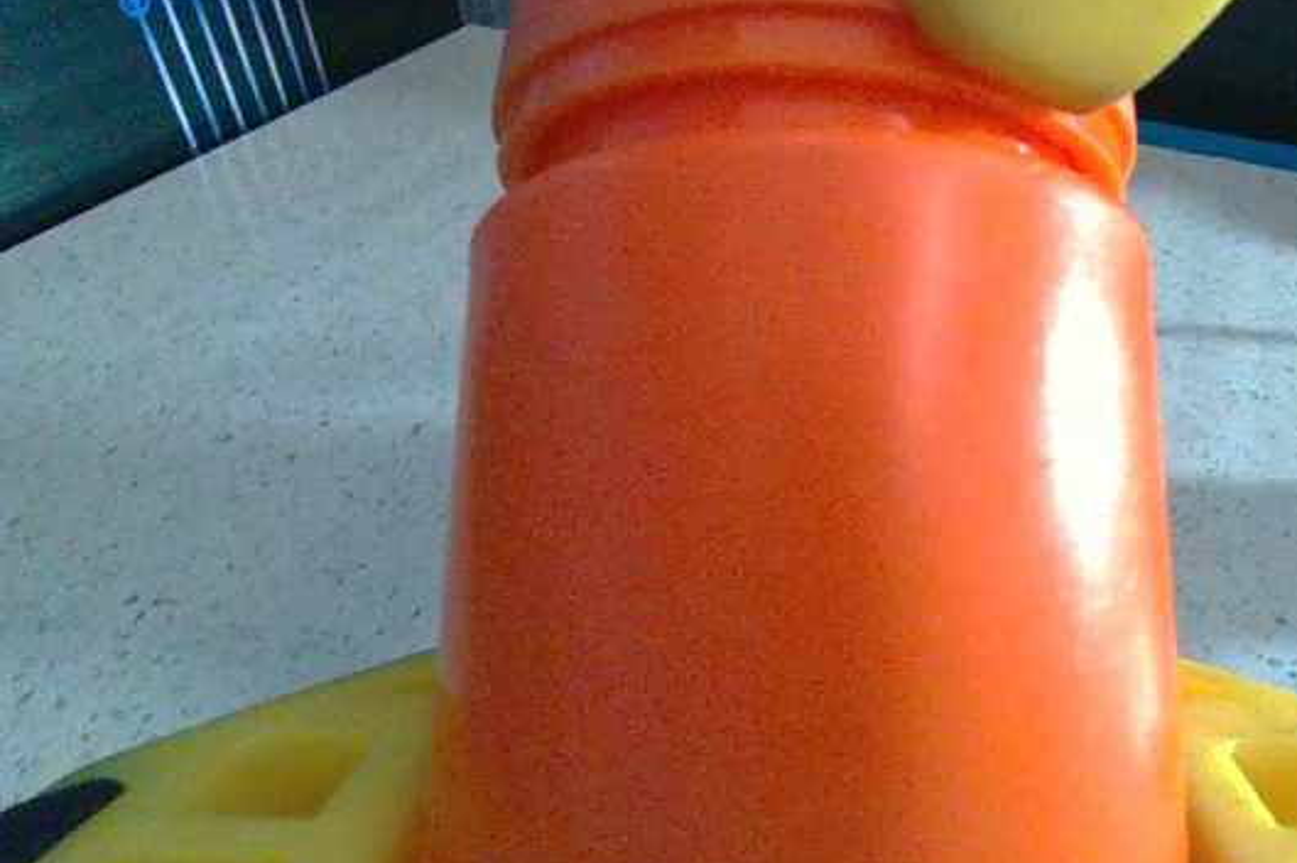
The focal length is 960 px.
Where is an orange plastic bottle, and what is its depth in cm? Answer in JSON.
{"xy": [810, 648], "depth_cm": 4.9}
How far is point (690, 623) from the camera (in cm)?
4.9
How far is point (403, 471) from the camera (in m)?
0.362
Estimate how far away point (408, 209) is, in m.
0.521
